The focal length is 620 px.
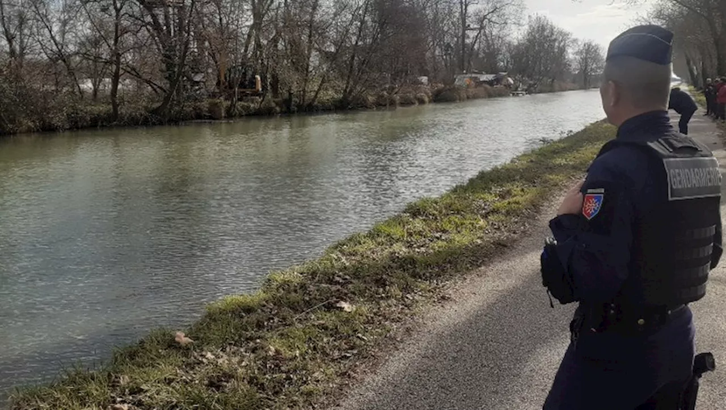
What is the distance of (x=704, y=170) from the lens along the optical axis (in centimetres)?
217

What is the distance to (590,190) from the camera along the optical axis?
2.10 m

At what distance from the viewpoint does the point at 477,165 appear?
56.0 ft

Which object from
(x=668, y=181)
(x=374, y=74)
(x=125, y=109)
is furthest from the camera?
(x=374, y=74)

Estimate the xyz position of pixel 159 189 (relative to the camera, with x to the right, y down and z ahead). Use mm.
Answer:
(-4573, -357, 14000)

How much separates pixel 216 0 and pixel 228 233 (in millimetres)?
27096

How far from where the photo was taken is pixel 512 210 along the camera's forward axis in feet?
33.0

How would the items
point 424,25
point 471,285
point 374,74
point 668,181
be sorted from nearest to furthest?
point 668,181 < point 471,285 < point 374,74 < point 424,25

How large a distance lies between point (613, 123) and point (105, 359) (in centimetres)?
471

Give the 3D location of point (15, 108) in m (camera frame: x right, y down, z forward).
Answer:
(-15.05, -4.18, 26.97)

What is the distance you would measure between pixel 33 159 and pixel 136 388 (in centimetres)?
1770

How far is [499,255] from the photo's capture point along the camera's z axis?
7.65 meters

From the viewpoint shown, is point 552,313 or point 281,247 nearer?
point 552,313

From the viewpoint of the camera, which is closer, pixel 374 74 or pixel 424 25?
pixel 374 74

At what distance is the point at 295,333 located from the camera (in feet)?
16.8

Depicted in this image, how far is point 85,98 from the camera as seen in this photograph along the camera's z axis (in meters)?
31.7

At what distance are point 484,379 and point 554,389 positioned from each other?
6.64 ft

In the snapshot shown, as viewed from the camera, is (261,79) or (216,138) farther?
(261,79)

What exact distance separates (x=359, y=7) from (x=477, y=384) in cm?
4353

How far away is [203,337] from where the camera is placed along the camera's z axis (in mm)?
5246

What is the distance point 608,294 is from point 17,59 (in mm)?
32066

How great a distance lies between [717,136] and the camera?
64.1 ft

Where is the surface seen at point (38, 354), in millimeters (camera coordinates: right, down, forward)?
(-2925, 1351, 5617)
